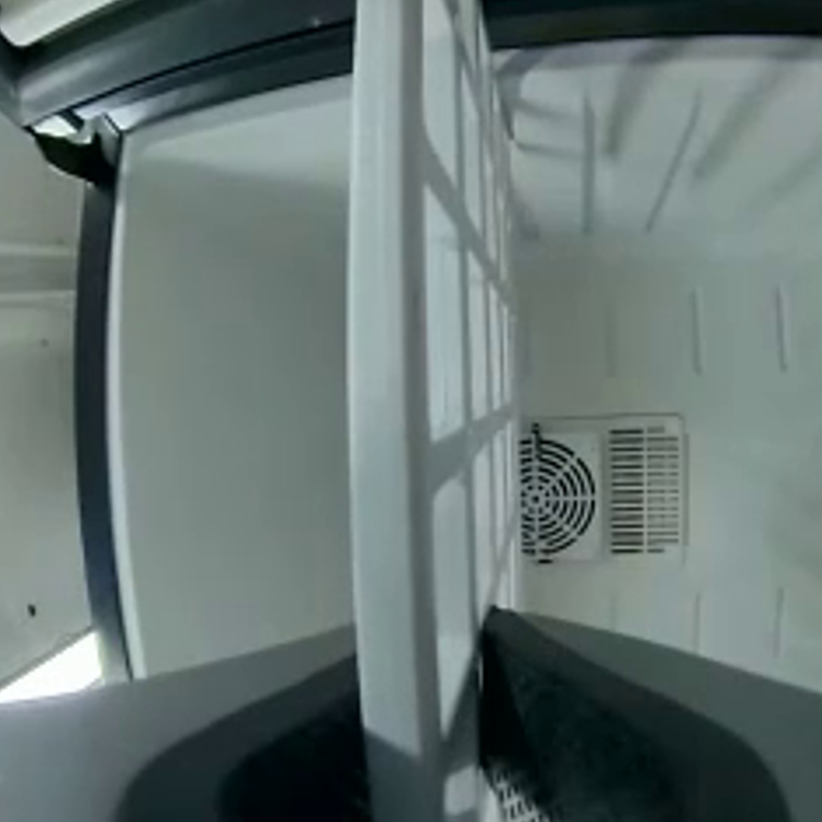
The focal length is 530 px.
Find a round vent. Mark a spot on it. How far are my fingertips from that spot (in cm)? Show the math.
Where the fingertips would meet: at (443, 618), depth: about 10.7 cm
Round vent: at (557, 480), depth: about 35.3 cm
Forward = object depth - fingertip depth = 35.3 - 10.7 = 24.6 cm
Right of the fingertips: about 6.3 cm
Down from the fingertips: about 2.3 cm
Straight-line distance = sqrt(forward^2 + right^2 + down^2) = sqrt(24.6^2 + 6.3^2 + 2.3^2) = 25.5 cm
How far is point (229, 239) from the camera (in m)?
0.236
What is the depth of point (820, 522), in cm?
30.7
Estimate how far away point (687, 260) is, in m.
0.322
